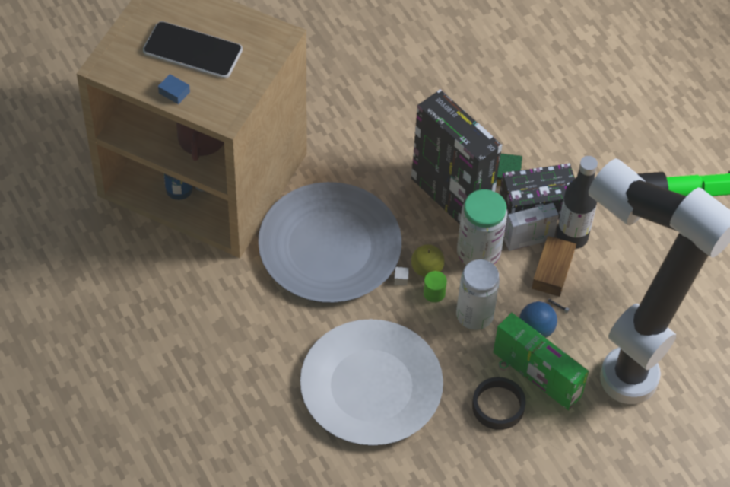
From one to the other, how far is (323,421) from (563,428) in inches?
16.36

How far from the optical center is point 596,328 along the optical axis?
10.477ft

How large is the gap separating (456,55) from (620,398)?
81.3cm

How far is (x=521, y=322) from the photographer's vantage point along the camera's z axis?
3.087m

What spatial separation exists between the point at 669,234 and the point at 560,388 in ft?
1.393

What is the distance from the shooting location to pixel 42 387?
3.098 m

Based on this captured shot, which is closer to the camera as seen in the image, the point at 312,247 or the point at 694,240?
the point at 694,240

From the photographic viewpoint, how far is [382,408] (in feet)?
10.136

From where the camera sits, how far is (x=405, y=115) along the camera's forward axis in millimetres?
3442

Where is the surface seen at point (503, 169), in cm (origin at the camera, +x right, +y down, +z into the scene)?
(25.8, -13.9, 334.2)

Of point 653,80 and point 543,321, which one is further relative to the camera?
point 653,80

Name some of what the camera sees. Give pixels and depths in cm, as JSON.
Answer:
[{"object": "bottle", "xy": [579, 205], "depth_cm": 316.8}, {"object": "plate", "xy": [371, 382], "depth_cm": 311.7}]

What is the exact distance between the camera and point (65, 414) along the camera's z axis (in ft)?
10.076

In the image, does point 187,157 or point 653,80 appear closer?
point 187,157

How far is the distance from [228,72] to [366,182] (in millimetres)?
447

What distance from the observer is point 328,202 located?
3316mm

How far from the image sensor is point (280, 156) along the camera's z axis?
10.620 ft

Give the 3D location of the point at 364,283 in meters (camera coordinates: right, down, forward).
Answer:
(-0.001, 0.072, 3.215)
